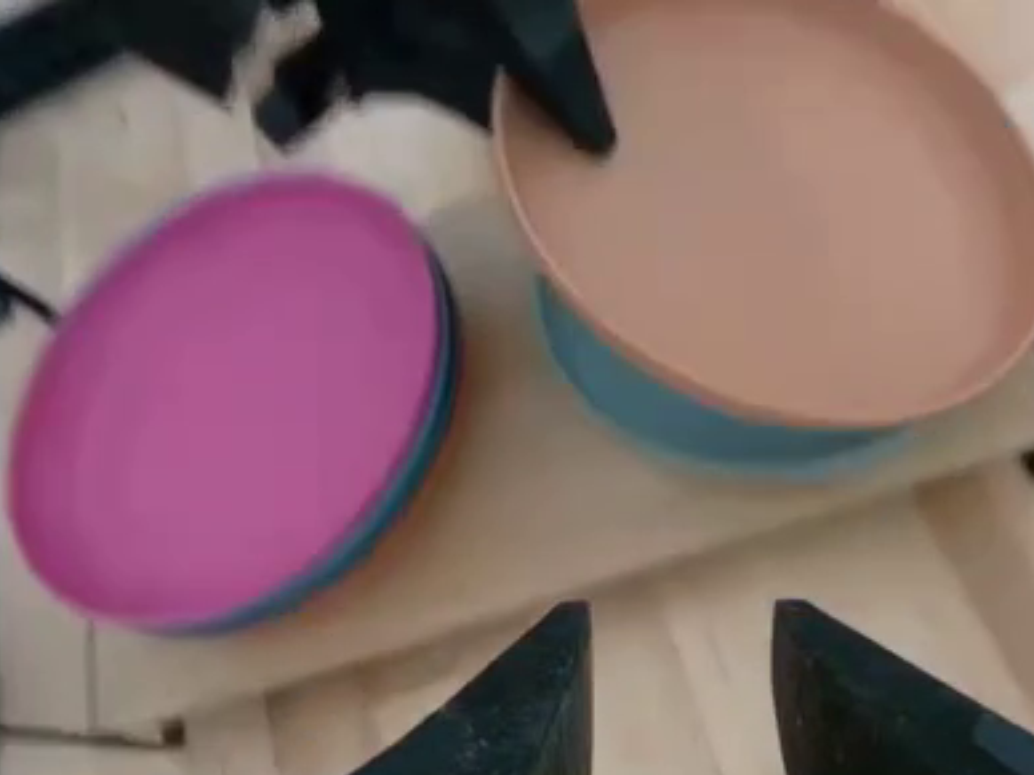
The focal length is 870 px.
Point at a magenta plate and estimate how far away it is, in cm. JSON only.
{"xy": [233, 400], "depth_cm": 36.5}
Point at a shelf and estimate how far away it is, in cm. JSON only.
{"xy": [560, 533], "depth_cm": 33.5}
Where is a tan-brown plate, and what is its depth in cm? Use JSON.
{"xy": [776, 217], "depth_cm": 30.1}
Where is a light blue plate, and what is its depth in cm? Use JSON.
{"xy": [656, 414], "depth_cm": 31.3}
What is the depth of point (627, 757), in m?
0.341
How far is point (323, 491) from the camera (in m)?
0.323
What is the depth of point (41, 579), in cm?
31.8
